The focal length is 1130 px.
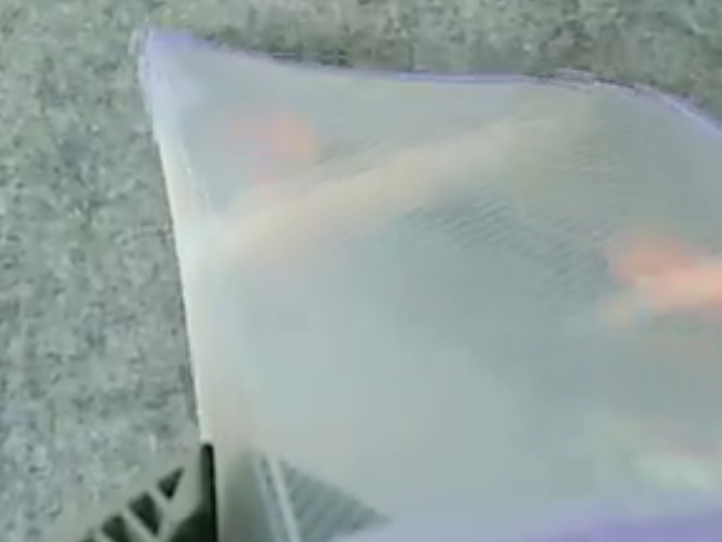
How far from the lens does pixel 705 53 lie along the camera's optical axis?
29.2cm

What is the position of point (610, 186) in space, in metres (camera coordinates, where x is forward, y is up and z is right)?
(0.241, 0.018, 0.052)

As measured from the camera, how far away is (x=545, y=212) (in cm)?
22.6

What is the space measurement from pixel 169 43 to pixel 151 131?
2.4 cm

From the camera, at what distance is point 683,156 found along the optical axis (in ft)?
0.863

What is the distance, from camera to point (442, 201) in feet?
0.729

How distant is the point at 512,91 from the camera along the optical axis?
0.935ft

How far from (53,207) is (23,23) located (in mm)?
50

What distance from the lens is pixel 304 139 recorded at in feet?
0.785

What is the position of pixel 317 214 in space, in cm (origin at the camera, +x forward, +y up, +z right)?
(21.1, 1.1, -0.8)

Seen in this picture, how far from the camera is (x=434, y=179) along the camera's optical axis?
0.754 ft

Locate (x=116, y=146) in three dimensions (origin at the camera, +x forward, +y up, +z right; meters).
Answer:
(0.287, 0.032, -0.062)

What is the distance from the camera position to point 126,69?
0.291m

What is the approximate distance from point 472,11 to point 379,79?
0.105 ft

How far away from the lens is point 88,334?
0.277 metres
